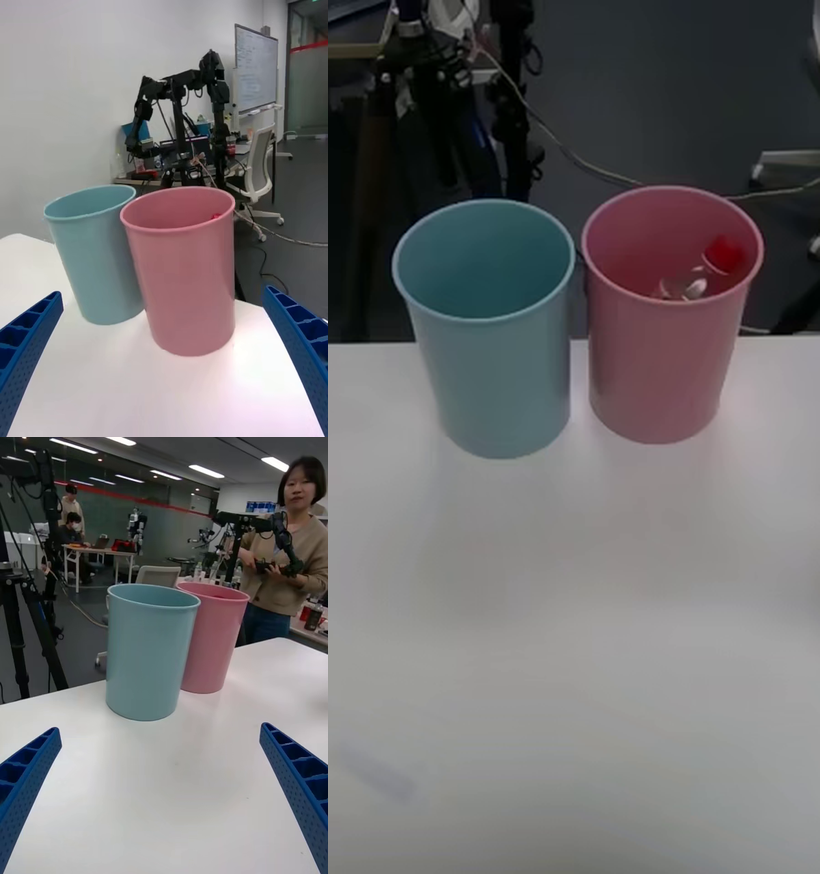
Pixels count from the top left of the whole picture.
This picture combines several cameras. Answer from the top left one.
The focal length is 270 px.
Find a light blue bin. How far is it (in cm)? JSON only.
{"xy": [96, 252], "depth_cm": 42.7}
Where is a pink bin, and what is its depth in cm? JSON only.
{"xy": [185, 273], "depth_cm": 33.8}
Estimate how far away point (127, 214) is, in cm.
40.6
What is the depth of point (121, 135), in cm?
204.0
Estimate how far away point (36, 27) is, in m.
1.43
